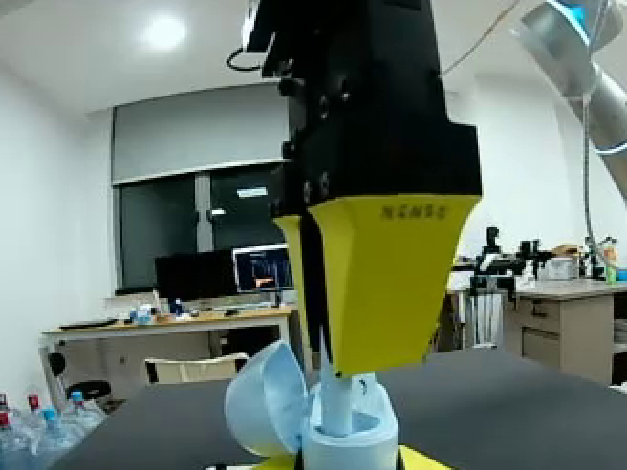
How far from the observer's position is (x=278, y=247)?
274.5 cm

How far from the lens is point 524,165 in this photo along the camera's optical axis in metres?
2.885

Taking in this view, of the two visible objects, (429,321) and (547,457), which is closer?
(429,321)

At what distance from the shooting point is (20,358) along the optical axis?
6.204ft

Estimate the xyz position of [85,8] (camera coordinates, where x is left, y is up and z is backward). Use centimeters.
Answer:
(129.7, 133.2, -175.0)

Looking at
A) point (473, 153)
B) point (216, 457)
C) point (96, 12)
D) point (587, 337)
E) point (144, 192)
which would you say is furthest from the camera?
point (144, 192)

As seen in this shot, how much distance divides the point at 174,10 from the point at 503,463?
2.510m

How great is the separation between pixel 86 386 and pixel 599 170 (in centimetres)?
423.7

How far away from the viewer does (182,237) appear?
3102mm

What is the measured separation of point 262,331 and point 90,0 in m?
2.258

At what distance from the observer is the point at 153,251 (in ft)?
10.115

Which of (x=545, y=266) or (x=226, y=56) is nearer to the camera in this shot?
(x=545, y=266)

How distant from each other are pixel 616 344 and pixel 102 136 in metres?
3.952

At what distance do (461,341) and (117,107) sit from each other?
131.39 inches

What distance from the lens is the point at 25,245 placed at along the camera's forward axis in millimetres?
2153

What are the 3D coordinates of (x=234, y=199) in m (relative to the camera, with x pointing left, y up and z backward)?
(0.626, 0.288, -3.145)

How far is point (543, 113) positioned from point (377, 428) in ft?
11.834

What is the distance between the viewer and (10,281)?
1.937 m

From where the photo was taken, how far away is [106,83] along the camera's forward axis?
262.5cm

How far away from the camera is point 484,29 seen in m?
2.320

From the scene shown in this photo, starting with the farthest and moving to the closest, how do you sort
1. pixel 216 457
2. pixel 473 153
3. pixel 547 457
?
pixel 216 457
pixel 547 457
pixel 473 153

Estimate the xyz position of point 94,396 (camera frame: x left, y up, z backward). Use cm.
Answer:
(125.1, -84.3, -188.4)

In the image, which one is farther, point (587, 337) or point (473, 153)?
point (587, 337)
